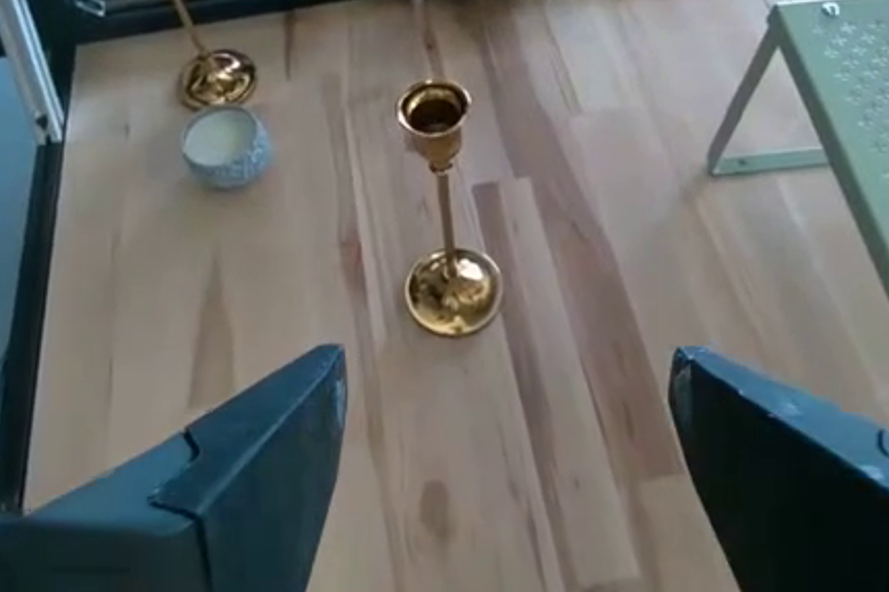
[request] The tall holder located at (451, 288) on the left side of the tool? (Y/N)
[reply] Y
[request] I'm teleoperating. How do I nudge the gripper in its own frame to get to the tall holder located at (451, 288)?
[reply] left: 15 millimeters; down: 125 millimeters; forward: 323 millimeters
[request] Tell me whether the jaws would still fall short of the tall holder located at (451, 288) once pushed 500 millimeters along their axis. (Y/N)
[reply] N
